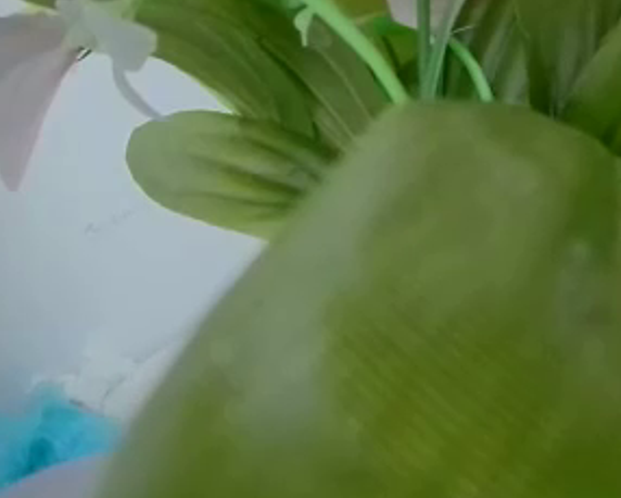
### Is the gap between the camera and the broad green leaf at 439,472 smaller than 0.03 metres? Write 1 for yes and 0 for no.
0

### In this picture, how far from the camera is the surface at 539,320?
Roughly 0.06 metres

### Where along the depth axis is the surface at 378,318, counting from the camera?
Roughly 0.07 metres

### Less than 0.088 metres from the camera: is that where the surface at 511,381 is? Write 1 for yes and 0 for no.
1

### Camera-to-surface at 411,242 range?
Roughly 0.08 metres

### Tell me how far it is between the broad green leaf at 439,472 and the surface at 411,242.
Roughly 0.05 metres

